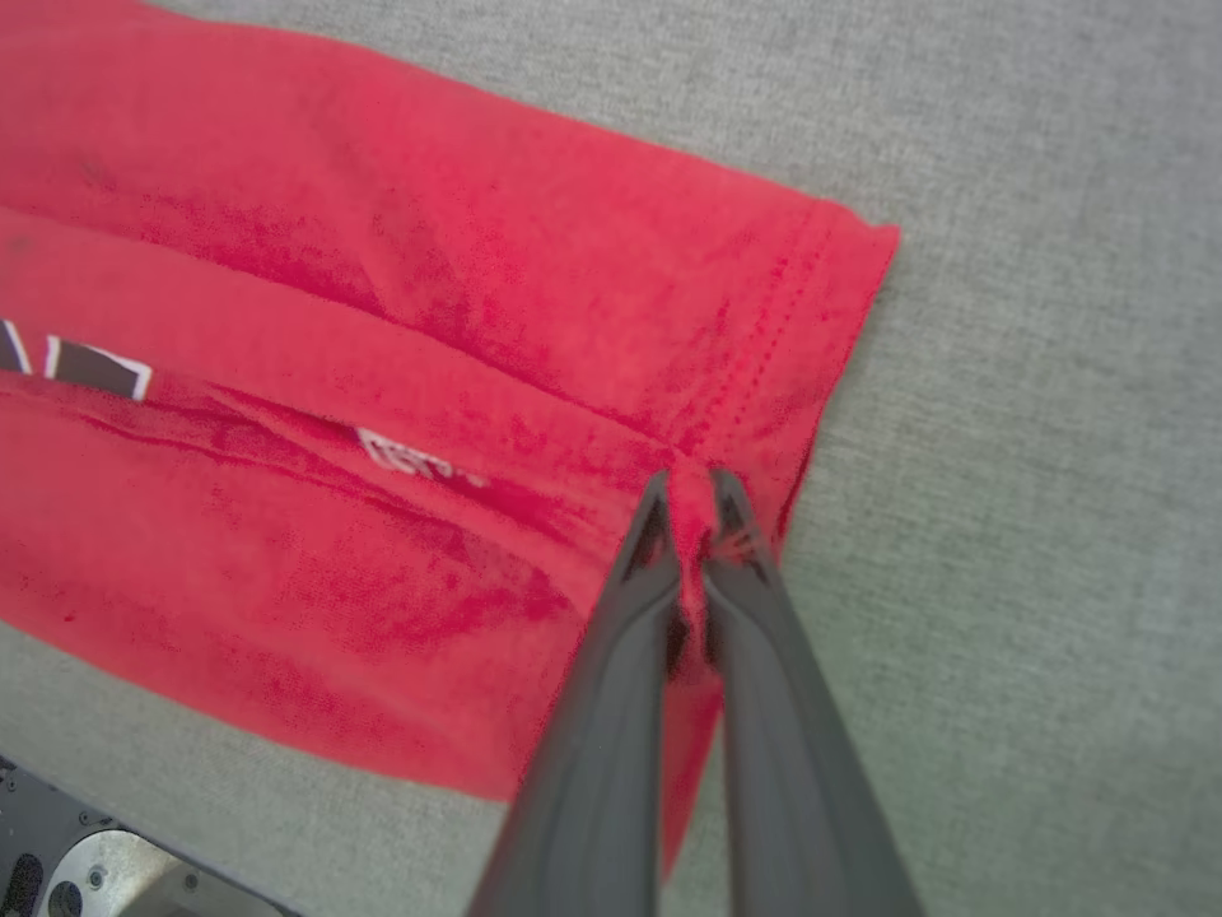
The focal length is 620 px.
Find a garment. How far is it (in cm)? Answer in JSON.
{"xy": [325, 320], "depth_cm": 11.9}
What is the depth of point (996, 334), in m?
0.119
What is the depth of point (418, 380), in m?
0.117
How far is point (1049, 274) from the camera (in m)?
0.119
